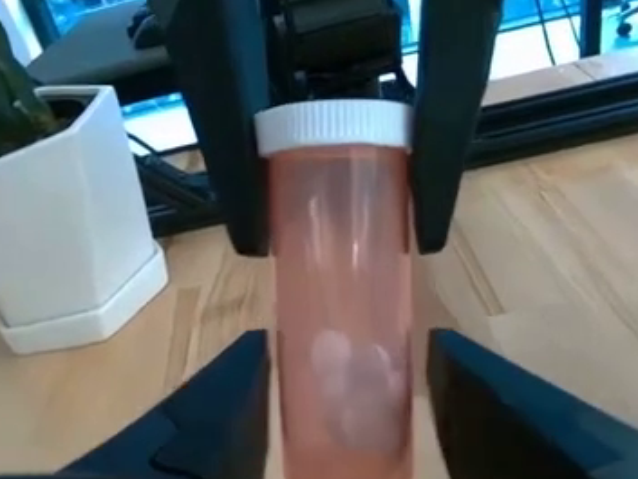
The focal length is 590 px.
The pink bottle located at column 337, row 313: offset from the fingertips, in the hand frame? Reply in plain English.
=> It needs 0.5 cm to the left, 1.3 cm up and 1.1 cm back.
